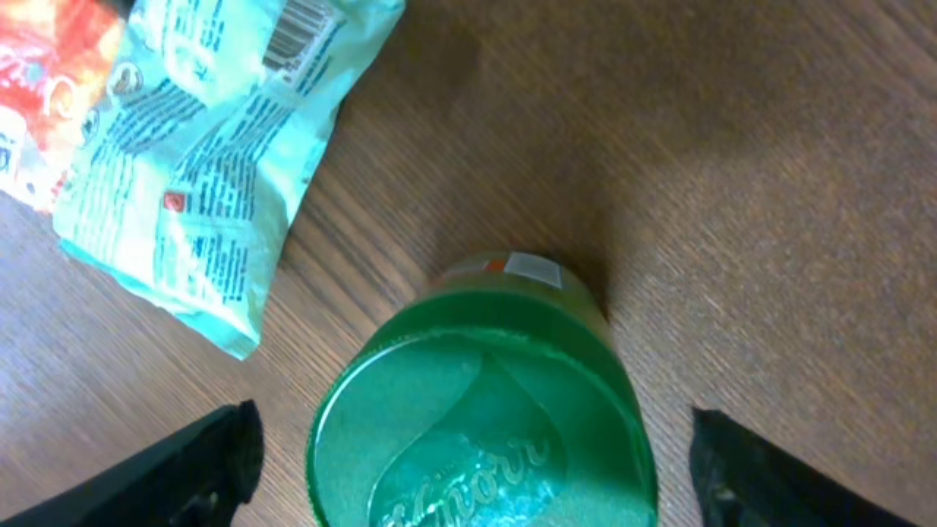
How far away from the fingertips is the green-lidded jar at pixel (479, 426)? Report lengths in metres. That's about 0.008 m.
